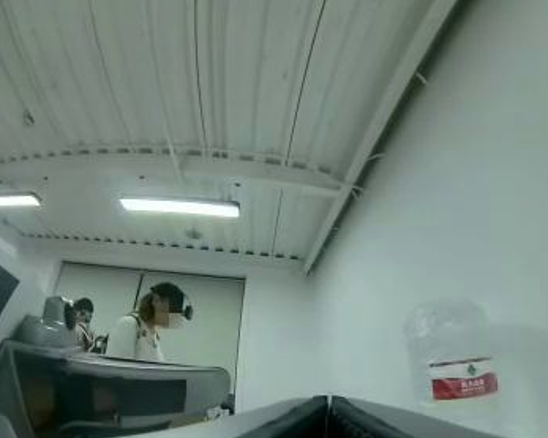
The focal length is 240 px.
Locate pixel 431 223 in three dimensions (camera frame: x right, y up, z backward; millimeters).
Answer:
(779, 9, -1039)

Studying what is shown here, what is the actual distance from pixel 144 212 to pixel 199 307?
1.598 meters

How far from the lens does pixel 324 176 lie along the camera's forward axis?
2252 millimetres

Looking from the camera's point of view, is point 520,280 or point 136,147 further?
point 136,147

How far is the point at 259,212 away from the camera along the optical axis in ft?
9.860

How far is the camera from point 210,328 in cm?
341.6

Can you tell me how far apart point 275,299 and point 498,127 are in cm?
334.0

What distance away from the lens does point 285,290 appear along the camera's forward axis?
140.82 inches

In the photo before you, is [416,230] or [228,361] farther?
[228,361]

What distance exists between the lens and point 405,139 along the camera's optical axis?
4.932 feet

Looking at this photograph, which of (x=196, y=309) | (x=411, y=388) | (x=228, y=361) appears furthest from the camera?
(x=196, y=309)

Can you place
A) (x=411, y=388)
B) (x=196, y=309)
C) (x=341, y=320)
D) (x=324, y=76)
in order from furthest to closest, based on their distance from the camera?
(x=196, y=309), (x=341, y=320), (x=324, y=76), (x=411, y=388)

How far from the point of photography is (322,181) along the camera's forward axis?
7.422 ft

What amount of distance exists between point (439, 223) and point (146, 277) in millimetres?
4307

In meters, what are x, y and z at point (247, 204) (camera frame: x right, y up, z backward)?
(-0.313, 0.167, -2.905)

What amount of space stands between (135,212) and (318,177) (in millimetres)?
2463

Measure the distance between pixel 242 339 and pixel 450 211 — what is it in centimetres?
314.7

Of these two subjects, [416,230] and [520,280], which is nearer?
[520,280]

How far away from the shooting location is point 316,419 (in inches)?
3.04

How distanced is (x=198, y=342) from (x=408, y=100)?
3821 mm

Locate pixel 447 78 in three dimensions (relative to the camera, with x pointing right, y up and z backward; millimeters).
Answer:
(890, 850, -1077)

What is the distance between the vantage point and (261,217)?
3081 mm

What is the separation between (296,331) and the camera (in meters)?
3.144
